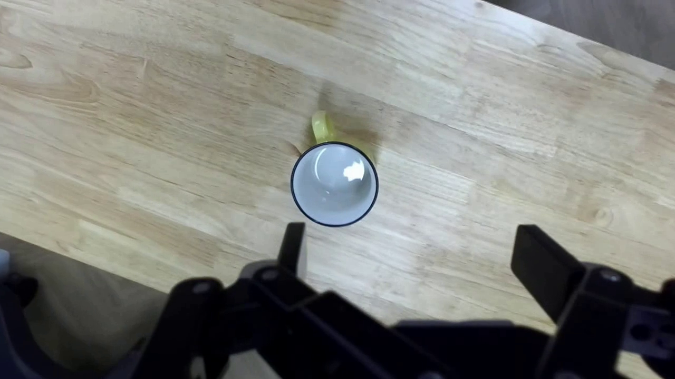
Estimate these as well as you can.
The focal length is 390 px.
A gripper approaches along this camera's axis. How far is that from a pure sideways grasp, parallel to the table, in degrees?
72
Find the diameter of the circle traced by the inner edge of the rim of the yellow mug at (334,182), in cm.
8.7
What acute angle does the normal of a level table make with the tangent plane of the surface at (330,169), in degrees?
88
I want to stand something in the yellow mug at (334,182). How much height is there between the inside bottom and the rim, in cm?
7.7
